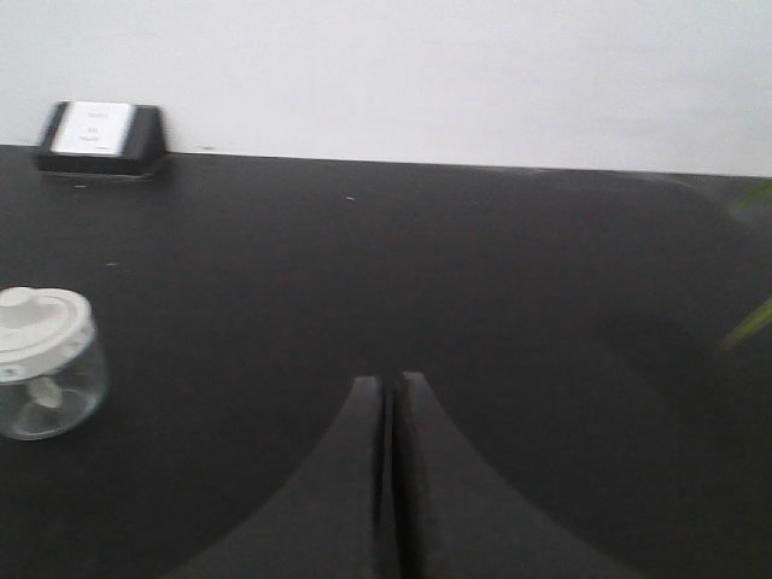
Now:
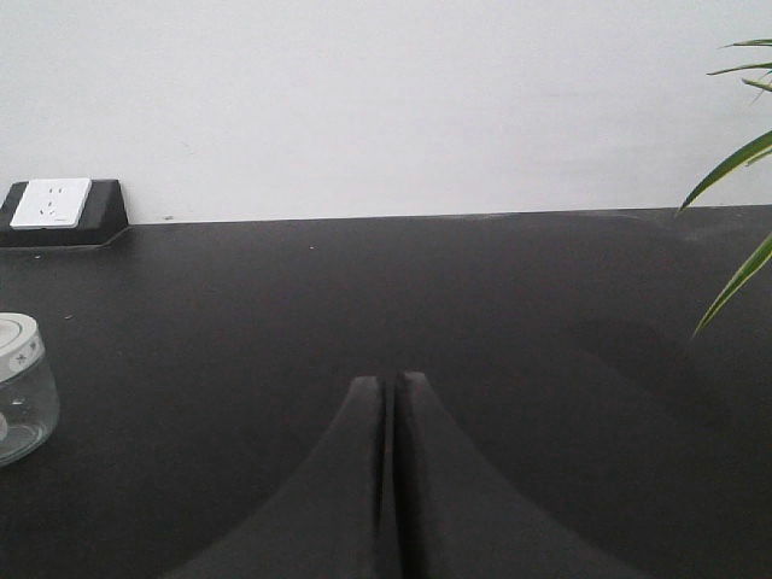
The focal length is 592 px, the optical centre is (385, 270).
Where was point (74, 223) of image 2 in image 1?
[115, 153]
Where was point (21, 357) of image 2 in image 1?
[74, 344]
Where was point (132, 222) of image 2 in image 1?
[171, 150]
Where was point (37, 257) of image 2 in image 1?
[80, 186]
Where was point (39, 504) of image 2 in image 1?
[91, 477]
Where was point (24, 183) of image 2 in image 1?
[67, 105]
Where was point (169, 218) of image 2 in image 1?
[209, 149]
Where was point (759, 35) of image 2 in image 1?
out of view
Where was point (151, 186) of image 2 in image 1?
[191, 115]
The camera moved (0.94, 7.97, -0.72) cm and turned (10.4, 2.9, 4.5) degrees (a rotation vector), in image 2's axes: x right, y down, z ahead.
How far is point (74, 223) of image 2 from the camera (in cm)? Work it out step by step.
In image 1: (115, 153)
Lens distortion: small
Corrected for the turn = (115, 153) rotated by (-10.4, -2.9, -4.5) degrees = (78, 283)
Parallax in y = 283 - 223 = 60 px
Pixels from centre = 283 - 270 = 13 px
Depth = (focal length * move down - pixels from centre * move ahead) / parallax = (592 * 7.97 - 13 * (-0.72)) / 60 = (4718.24 - (-9.36)) / 60 = 4727.6 / 60 = 78.8 cm
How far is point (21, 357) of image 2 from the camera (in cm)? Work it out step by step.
In image 1: (74, 344)
Lens distortion: small
Corrected for the turn = (74, 344) rotated by (-10.4, -2.9, -4.5) degrees = (31, 489)
Parallax in y = 489 - 357 = 132 px
Pixels from centre = 489 - 270 = 219 px
Depth = (focal length * move down - pixels from centre * move ahead) / parallax = (592 * 7.97 - 219 * (-0.72)) / 132 = (4718.24 - (-157.68)) / 132 = 4875.92 / 132 = 36.9 cm
